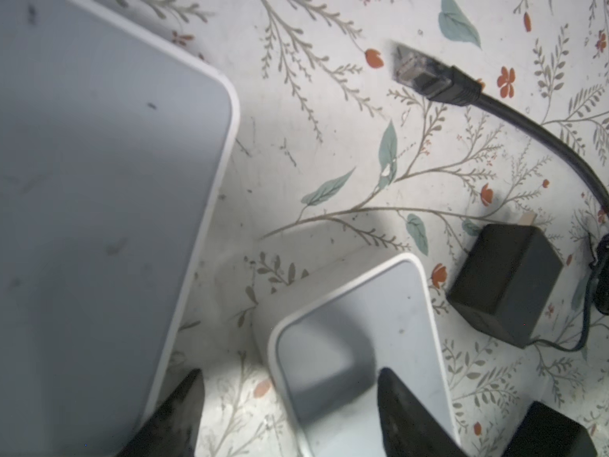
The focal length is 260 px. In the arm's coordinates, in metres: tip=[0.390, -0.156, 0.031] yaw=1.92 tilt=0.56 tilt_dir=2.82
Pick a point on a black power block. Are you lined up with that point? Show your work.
Black power block: at (498, 294)
Going straight down, the gripper lands at: (287, 386)
Gap right in the image ≈ 0.105 m
Gap up in the image ≈ 0.022 m
Image right, in the arm's axes = (cos(yaw), sin(yaw)) = (cos(1.92), sin(1.92)) = (-0.342, 0.940)
Image up, in the arm's axes = (-sin(yaw), cos(yaw)) = (-0.940, -0.342)
Move = gap right × image right + gap up × image up = 0.105 × (-0.342, 0.940) + 0.022 × (-0.940, -0.342) = (-0.057, 0.091) m
New position = tip + move = (0.390, -0.156) + (-0.057, 0.091) = (0.333, -0.065) m
Distance to move = √((-0.057)² + 0.091²) = 0.107 m
Lined up (within 0.02 m)? 0.107 ≥ 0.02, so no
